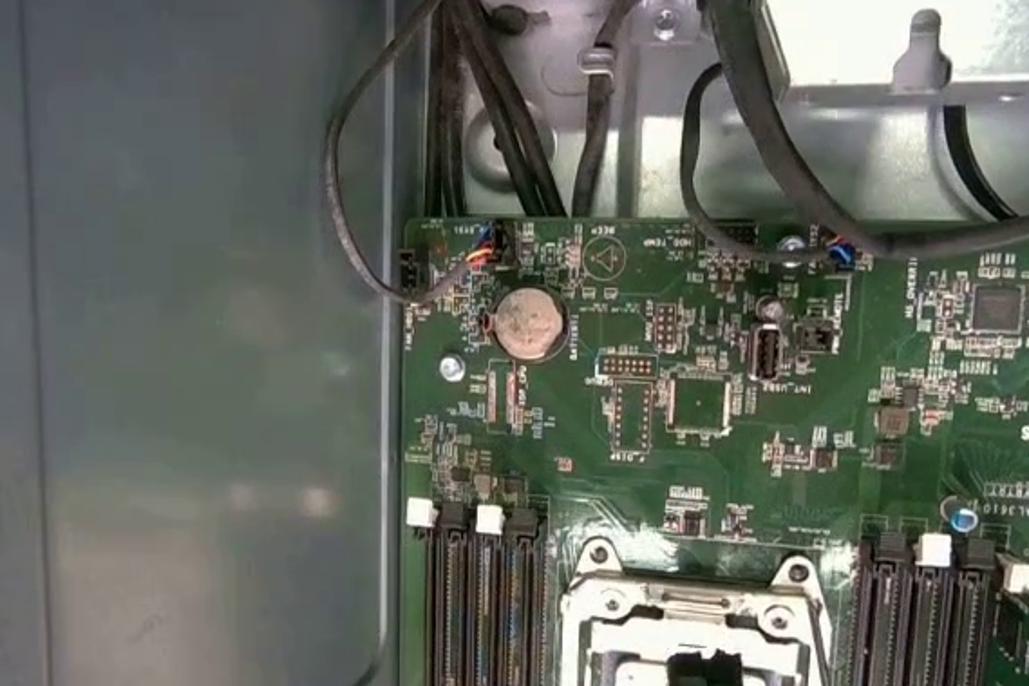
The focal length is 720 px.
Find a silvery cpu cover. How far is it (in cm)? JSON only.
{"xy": [693, 601], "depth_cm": 20.0}
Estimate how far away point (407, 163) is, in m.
0.21
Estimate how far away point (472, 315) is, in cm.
21.1
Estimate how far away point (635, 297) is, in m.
0.20
